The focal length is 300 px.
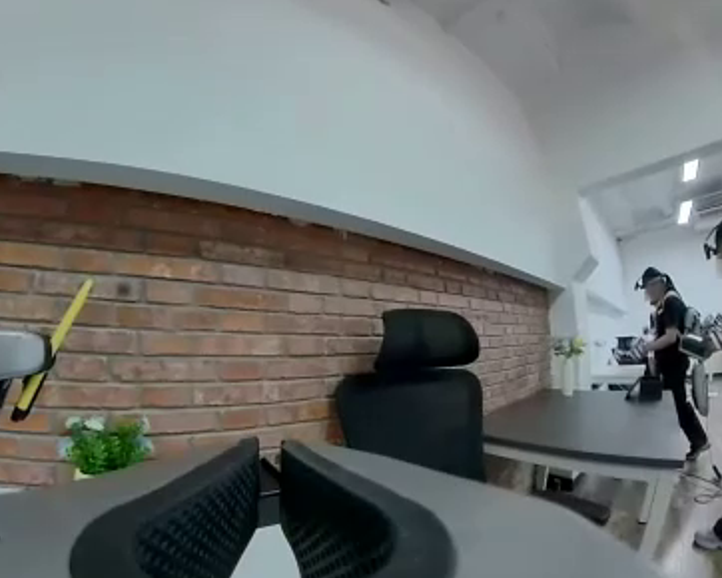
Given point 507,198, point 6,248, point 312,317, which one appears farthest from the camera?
point 507,198

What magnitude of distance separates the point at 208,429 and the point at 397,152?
3.365 feet

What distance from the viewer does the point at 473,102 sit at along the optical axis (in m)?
1.679

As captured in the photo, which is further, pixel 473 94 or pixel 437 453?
pixel 473 94

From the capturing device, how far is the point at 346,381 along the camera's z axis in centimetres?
85.7

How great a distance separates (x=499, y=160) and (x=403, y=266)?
3.503 ft

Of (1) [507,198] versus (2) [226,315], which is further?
(1) [507,198]

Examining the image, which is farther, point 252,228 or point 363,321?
point 363,321

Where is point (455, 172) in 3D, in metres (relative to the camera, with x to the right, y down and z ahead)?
(0.416, -0.486, 1.273)

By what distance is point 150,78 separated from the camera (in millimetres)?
488

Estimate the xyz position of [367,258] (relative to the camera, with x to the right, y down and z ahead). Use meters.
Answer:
(0.025, -0.104, 1.034)

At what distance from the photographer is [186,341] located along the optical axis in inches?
23.71

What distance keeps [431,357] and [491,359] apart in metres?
0.818

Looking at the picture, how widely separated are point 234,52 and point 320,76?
0.946 feet

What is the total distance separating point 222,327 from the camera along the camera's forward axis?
0.667m

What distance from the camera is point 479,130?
1601mm

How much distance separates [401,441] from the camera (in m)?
0.846

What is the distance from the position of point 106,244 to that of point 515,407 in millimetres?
1856

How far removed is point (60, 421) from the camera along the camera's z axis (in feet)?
1.260

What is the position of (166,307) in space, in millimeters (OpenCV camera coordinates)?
(-434, 44, 581)

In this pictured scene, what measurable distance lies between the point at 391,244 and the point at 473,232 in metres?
0.387

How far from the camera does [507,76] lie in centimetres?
233.0

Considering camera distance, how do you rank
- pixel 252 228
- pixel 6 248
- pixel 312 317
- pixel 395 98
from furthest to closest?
pixel 395 98 → pixel 312 317 → pixel 252 228 → pixel 6 248
